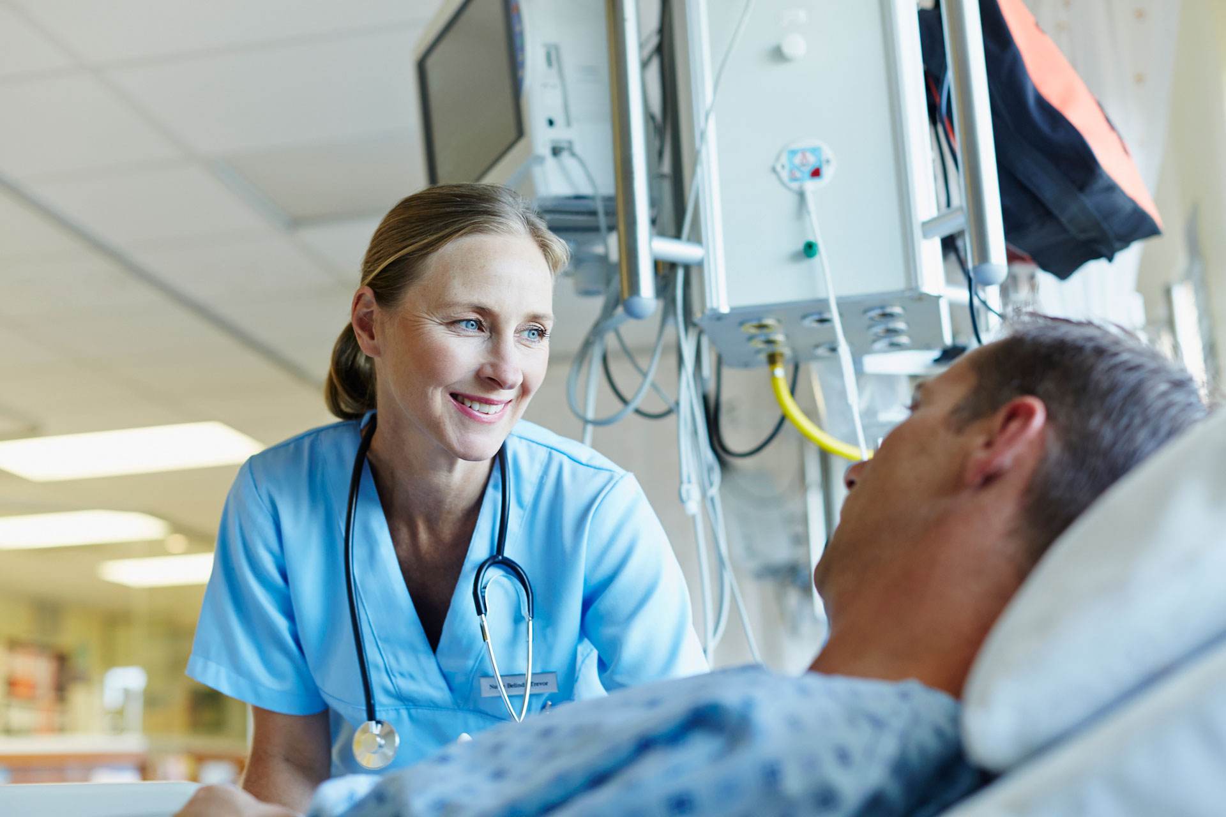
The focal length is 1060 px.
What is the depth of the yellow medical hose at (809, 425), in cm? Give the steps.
Edge pixels: (767, 355), (853, 461)
Physical span ≈ 19.7 cm
Span in pixels = √((853 − 767)² + (461 − 355)²) = 136 px
Distance = focal length × physical span ÷ span in pixels = 1060 × 19.7 ÷ 136 = 153.5 cm
